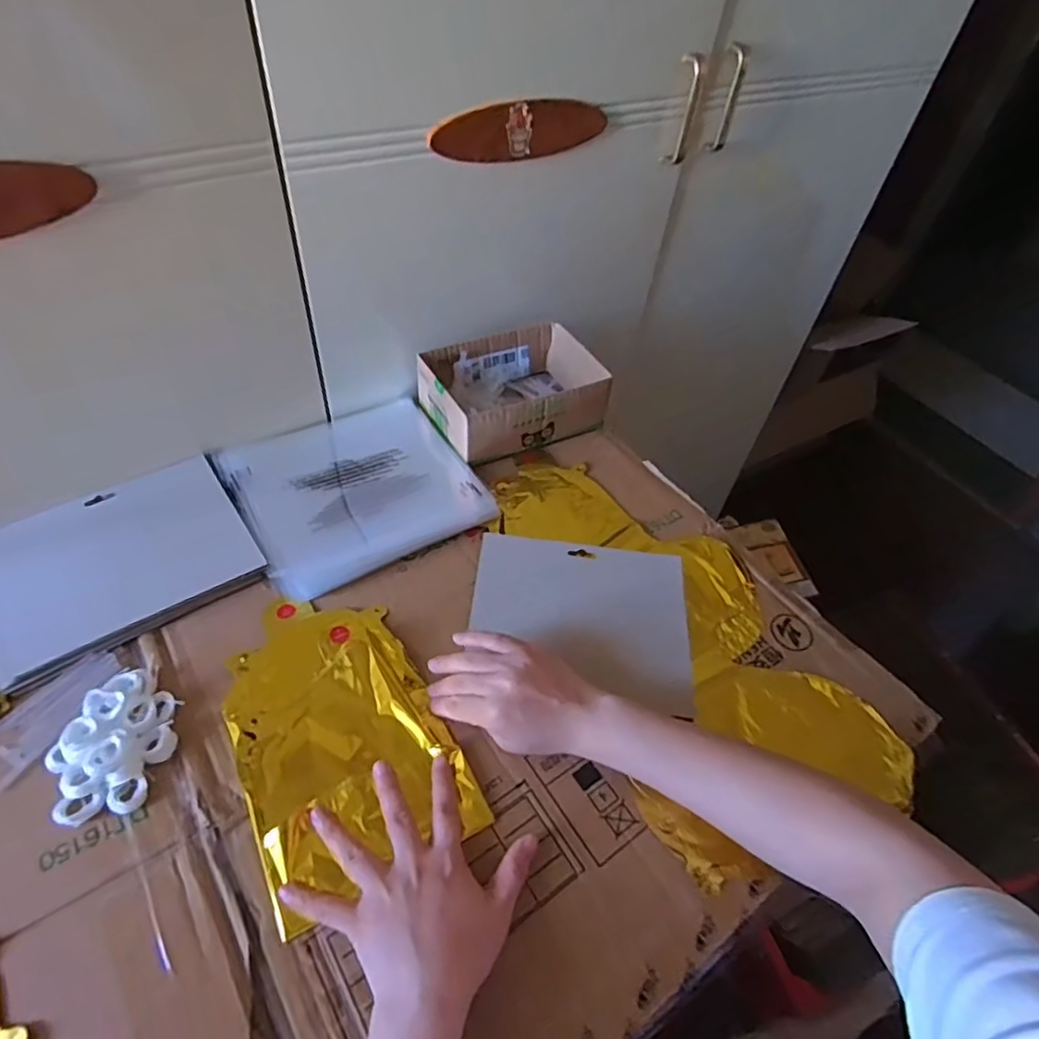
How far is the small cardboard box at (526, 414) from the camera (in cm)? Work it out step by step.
Edges: (426, 415), (606, 369)
Actual size ≈ 21.0 cm
Apparent size = √((606 − 426)² + (415 − 369)²) = 186 px
Focal length ≈ 620 px
Depth = focal length × actual size / apparent size = 620 × 21.0 / 186 = 70.0 cm
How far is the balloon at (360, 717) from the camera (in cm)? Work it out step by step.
Edges: (264, 622), (391, 855)
Actual size ≈ 20.3 cm
Apparent size = √((391 − 264)² + (855 − 622)²) = 265 px
Depth = focal length × actual size / apparent size = 620 × 20.3 / 265 = 47.5 cm
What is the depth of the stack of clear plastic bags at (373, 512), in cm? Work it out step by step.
Edges: (269, 573), (480, 479)
Actual size ≈ 23.7 cm
Apparent size = √((480 − 269)² + (573 − 479)²) = 231 px
Depth = focal length × actual size / apparent size = 620 × 23.7 / 231 = 63.6 cm
